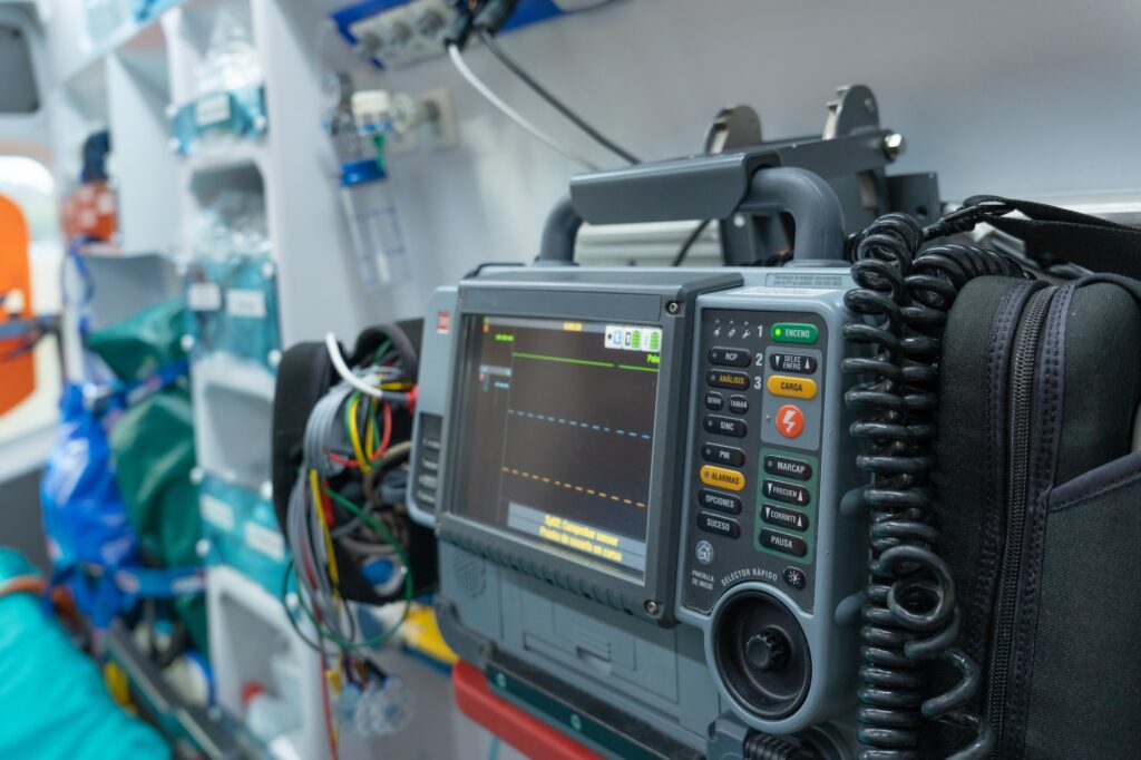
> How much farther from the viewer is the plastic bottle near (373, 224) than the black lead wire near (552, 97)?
approx. 29.1 centimetres
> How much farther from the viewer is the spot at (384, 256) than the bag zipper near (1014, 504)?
approx. 81.0 centimetres
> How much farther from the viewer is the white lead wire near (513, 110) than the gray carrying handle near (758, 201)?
approx. 46.1 centimetres
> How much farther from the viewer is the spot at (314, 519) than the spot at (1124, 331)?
approx. 38.7 centimetres
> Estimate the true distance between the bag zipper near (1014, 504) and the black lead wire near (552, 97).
approx. 68.0 centimetres
